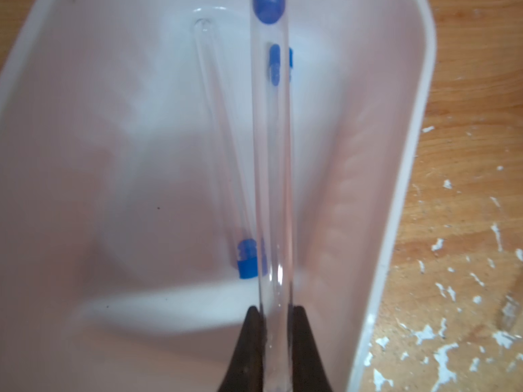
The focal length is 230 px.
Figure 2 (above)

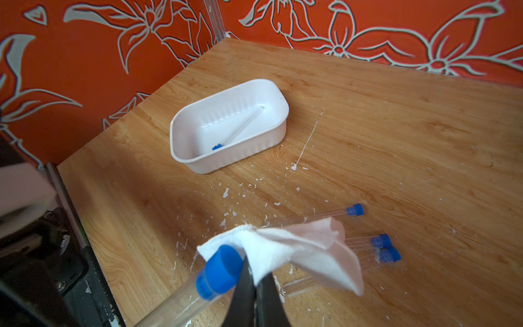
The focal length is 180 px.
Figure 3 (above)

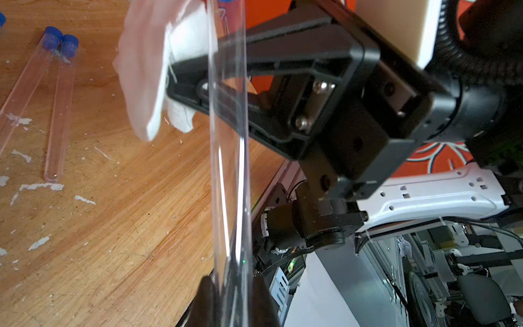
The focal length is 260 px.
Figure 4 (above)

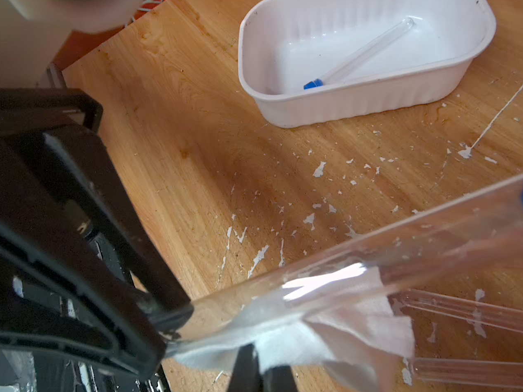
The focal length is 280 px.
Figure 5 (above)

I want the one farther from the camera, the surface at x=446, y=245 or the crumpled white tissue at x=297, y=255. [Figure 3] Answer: The surface at x=446, y=245
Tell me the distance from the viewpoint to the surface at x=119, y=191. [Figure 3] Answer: 418 millimetres
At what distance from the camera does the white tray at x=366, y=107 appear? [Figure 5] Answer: 295 millimetres
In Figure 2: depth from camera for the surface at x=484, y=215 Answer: 164 millimetres
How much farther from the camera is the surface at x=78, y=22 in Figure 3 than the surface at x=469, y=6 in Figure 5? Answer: 216 millimetres
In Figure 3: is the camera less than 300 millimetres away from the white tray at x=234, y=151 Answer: No
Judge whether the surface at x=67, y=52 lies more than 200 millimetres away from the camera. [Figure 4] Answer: Yes
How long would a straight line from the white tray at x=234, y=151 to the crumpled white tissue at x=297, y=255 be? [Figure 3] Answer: 281 millimetres
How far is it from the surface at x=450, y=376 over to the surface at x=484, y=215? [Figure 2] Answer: 116 millimetres
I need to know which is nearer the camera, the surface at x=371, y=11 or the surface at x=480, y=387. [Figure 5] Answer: The surface at x=480, y=387
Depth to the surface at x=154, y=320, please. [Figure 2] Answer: 147 millimetres
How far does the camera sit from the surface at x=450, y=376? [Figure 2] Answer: 156 millimetres
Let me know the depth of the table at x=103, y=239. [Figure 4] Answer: 239 millimetres
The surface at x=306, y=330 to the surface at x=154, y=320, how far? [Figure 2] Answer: 110 millimetres
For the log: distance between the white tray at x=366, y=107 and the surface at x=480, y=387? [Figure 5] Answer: 240 millimetres
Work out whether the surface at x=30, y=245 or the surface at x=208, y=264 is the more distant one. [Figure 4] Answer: The surface at x=208, y=264
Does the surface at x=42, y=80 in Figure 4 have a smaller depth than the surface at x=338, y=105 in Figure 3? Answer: Yes
